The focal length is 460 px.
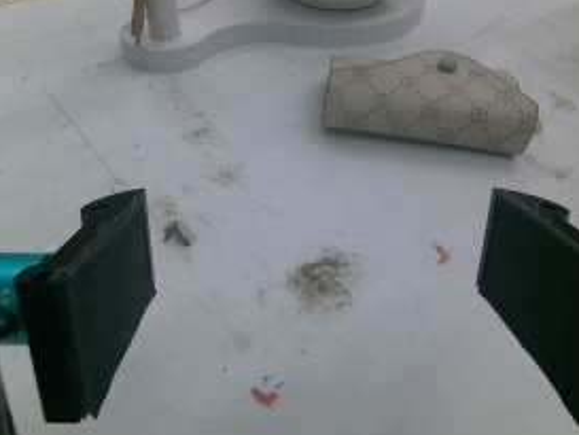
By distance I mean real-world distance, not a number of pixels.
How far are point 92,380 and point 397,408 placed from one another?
4.49 inches

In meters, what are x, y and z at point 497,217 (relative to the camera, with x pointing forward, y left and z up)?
(0.102, -0.046, 0.000)

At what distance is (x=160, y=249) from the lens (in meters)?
0.196

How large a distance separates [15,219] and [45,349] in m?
0.160

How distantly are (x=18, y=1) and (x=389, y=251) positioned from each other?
35.8 centimetres

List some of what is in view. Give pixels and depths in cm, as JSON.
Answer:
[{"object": "pouch", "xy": [431, 105], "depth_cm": 23.7}]

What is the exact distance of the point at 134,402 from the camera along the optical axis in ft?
0.498

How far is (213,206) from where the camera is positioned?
0.704 ft

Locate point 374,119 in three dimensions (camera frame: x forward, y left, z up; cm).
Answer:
(24.1, -4.4, 5.1)

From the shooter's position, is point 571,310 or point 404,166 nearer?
point 571,310

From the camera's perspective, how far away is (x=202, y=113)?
0.264 m

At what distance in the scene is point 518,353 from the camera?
0.174 meters

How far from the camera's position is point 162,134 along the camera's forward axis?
249 mm

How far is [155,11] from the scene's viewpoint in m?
0.283

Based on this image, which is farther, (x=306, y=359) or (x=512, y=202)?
(x=306, y=359)

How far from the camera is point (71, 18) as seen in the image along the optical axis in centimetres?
33.8

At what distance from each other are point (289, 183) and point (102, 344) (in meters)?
0.158

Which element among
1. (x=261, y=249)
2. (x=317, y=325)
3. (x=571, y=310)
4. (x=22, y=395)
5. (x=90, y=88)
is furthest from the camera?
(x=90, y=88)
